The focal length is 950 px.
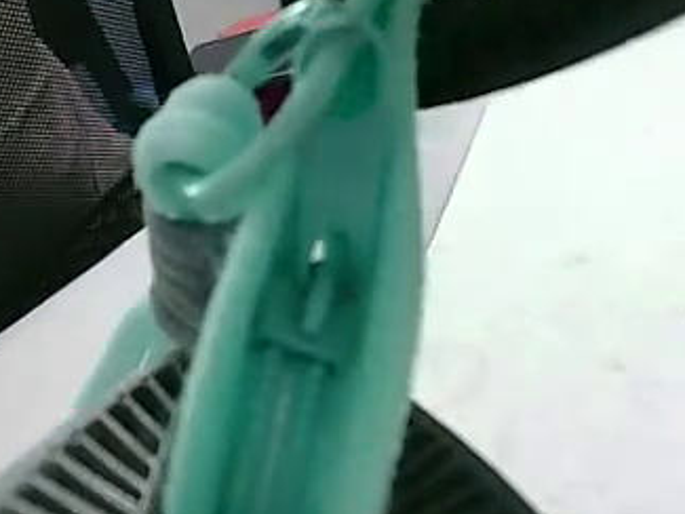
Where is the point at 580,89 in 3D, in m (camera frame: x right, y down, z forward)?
(0.121, -0.085, 0.484)

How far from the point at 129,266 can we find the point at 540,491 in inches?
11.75

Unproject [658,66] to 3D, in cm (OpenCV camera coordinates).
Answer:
(15.5, -9.4, 47.0)

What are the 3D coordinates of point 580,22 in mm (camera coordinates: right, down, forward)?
(27, -27, 109)

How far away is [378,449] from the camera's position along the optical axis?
10.0cm

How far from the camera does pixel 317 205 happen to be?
104 mm

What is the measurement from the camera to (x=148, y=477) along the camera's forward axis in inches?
4.15

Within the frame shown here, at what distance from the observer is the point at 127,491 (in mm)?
103

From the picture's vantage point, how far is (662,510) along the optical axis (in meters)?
0.302

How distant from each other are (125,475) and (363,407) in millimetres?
27

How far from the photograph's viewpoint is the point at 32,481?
10.2cm

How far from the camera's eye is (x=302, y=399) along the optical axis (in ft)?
0.338

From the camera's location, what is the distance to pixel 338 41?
117mm

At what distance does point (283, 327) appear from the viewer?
4.10 inches
